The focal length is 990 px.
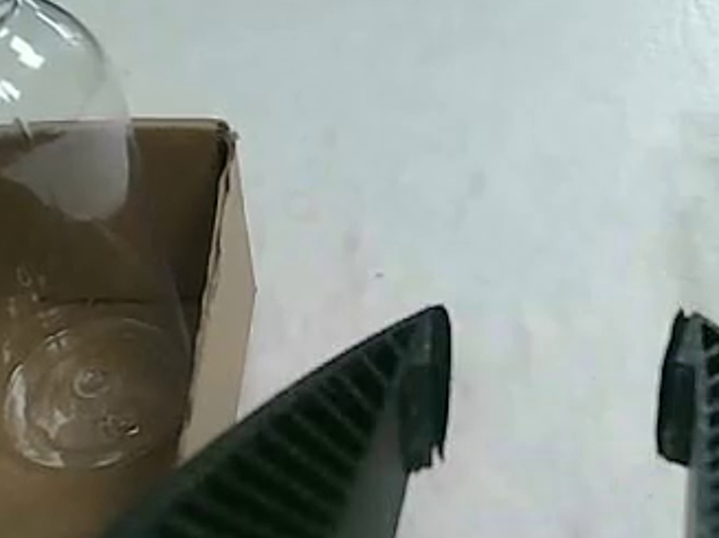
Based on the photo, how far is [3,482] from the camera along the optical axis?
225 millimetres

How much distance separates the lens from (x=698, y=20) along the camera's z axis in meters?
0.333

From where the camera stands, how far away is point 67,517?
219mm

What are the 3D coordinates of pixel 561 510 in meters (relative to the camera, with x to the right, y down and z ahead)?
(0.043, 0.052, 0.212)

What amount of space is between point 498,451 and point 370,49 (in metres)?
0.155

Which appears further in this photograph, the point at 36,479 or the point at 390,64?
the point at 390,64

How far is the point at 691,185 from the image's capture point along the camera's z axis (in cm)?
27.7

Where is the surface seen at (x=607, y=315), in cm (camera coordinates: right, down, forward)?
(6.2, 1.2, 24.6)

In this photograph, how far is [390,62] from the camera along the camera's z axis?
0.320m

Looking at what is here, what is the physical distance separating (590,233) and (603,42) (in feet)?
0.304

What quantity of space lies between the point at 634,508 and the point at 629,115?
5.32 inches

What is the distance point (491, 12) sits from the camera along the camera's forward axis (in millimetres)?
339

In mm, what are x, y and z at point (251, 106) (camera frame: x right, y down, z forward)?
(-32, -49, 305)

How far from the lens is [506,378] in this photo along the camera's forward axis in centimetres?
23.5

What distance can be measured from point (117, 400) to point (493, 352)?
0.086 m

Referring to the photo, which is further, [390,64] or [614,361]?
[390,64]

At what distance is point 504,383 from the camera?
234mm

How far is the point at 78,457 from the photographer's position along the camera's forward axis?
0.745 ft

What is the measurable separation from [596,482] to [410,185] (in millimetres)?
103

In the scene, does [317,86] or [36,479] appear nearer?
[36,479]

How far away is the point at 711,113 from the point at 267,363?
0.160 metres
